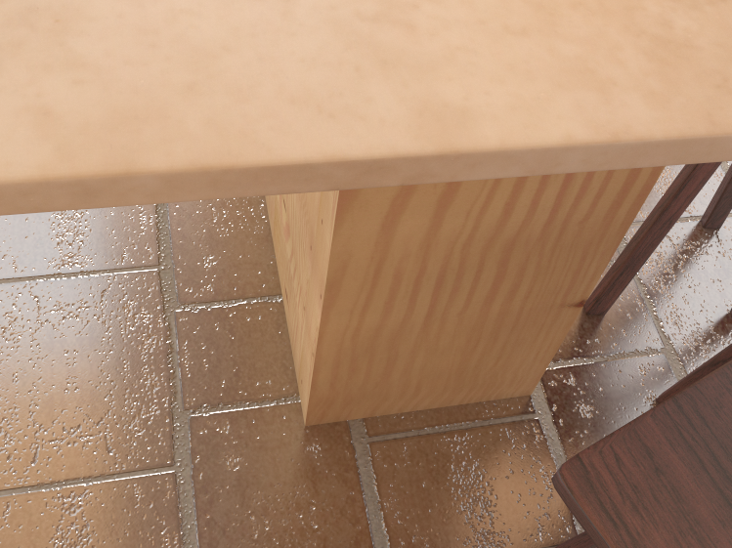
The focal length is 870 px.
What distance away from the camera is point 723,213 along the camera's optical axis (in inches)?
92.3

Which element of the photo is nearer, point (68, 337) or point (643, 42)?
point (643, 42)

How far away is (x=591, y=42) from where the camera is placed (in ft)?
2.67

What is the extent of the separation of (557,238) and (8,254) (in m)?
1.32

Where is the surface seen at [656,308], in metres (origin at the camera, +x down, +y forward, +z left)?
(0.09, 2.22, -0.75)

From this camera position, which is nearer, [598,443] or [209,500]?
[598,443]

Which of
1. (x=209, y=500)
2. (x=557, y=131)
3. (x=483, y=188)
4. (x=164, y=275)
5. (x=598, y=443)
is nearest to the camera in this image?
(x=557, y=131)

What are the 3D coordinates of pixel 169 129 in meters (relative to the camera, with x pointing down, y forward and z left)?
(-0.11, 0.69, 0.16)

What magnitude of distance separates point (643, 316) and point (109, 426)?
132 centimetres

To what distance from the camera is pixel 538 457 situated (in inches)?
76.5

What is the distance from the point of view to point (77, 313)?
6.62ft

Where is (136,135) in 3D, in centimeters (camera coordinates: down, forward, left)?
(-11, 68, 18)

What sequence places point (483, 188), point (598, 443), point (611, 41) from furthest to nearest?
point (483, 188)
point (598, 443)
point (611, 41)

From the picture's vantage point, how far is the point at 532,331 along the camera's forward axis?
1.77m

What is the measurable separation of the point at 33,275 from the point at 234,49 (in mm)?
1484

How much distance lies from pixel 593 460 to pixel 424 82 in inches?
20.1

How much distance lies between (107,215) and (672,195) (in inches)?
53.3

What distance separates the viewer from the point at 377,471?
188 centimetres

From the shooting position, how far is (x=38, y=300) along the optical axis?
2023 mm

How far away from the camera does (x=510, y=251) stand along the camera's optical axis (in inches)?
59.1

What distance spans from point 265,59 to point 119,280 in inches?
56.6

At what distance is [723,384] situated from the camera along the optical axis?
3.58 feet

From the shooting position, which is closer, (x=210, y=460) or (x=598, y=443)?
(x=598, y=443)
